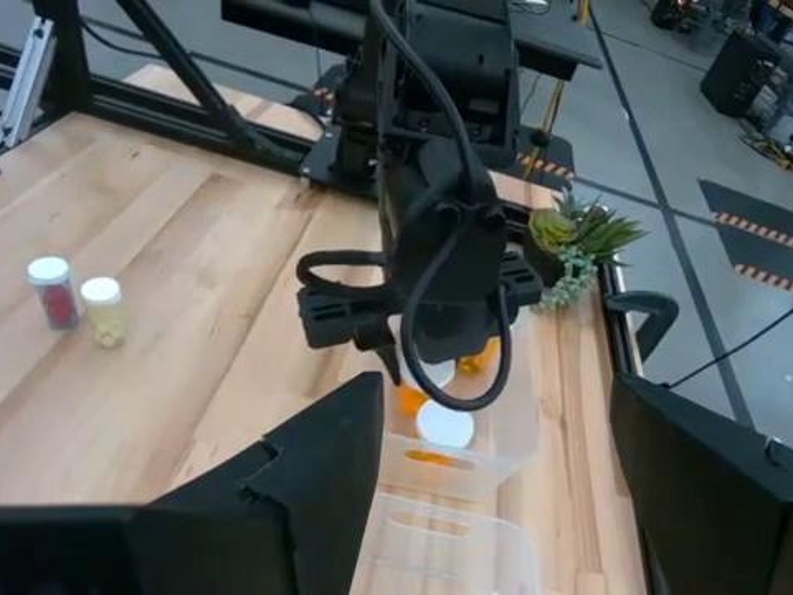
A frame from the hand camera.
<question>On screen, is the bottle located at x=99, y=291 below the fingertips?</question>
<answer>No.</answer>
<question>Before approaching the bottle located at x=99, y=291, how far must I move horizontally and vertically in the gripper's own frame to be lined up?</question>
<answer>Left: 29.1 cm, down: 8.5 cm.</answer>
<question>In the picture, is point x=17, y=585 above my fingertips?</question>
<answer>No.</answer>
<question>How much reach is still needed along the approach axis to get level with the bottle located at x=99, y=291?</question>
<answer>30.1 cm.</answer>
